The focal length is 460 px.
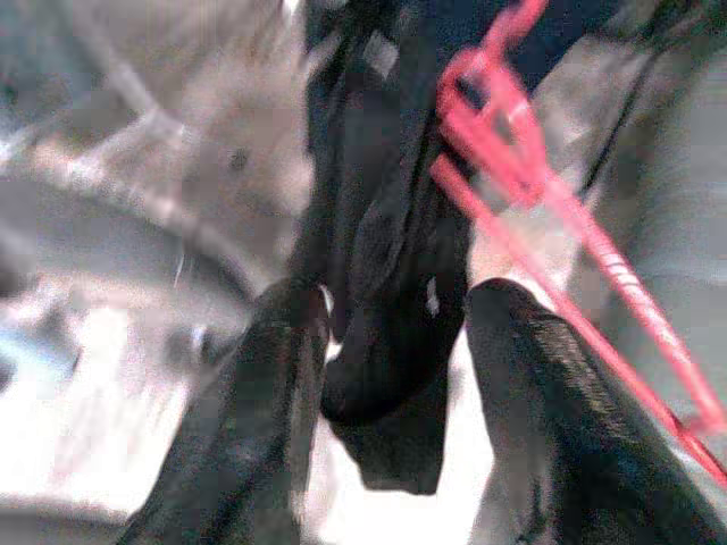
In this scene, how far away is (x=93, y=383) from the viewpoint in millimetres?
863

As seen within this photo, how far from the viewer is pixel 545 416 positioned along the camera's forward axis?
0.060 m

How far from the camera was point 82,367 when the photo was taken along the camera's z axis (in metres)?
0.882

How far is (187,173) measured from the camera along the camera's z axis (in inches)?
44.91

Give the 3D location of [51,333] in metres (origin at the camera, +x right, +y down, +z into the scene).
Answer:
(-0.607, 0.131, 0.888)

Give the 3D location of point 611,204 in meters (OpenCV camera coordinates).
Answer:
(0.542, -0.133, 0.995)

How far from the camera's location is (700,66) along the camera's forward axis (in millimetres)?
803

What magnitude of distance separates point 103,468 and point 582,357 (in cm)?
92.2

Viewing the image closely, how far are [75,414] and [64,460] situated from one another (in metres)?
0.078

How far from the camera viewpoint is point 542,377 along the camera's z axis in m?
0.064

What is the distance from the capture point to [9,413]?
842 mm

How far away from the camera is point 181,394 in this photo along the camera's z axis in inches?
33.08

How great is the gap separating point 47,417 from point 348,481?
0.565 meters

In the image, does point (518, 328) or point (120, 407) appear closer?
point (518, 328)

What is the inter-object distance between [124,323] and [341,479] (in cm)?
53.9

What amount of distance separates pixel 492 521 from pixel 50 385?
81.8 centimetres

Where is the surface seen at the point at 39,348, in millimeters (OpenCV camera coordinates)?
(-599, 152, 843)

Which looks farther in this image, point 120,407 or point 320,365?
point 120,407

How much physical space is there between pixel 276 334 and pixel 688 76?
100.1 centimetres

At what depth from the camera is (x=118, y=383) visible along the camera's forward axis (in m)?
0.860
